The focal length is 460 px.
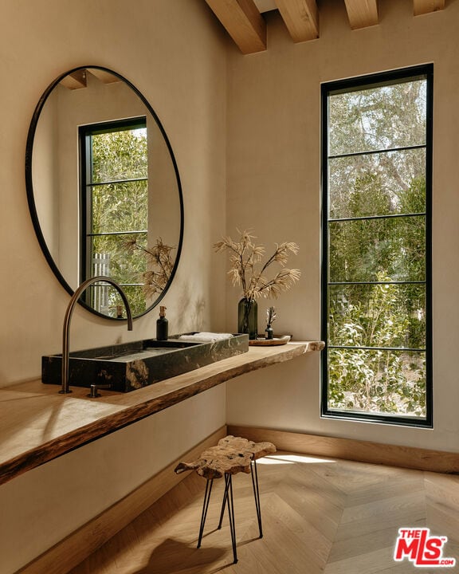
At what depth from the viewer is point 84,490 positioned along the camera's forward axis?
1939mm

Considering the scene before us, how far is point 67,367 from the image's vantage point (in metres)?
1.47

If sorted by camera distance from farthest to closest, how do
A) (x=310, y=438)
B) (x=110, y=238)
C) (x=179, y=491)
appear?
(x=310, y=438) → (x=179, y=491) → (x=110, y=238)

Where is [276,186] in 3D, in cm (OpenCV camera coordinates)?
(33, -71, 321)

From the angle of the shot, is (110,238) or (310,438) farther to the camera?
(310,438)

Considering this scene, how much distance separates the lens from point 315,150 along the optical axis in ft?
10.2

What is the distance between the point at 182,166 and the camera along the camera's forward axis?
279 centimetres

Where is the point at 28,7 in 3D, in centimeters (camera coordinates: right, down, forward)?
(-75, -104, 170)

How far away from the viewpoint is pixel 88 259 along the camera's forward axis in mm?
1975

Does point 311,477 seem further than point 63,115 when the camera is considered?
Yes

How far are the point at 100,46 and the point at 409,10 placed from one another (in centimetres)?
201

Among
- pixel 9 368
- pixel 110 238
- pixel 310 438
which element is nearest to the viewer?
pixel 9 368

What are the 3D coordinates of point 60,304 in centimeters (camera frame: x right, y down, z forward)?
(-68, 7, 185)

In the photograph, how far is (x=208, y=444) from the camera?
3.03 meters

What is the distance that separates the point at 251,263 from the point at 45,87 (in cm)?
159

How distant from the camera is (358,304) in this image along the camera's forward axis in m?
3.03

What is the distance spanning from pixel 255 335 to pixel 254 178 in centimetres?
116

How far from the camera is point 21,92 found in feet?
5.48

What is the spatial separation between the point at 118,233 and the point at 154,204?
1.13 ft

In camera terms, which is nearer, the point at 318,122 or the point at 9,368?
the point at 9,368

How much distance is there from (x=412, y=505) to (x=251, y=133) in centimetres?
254

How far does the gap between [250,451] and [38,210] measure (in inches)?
51.5

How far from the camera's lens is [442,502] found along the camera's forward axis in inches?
92.9
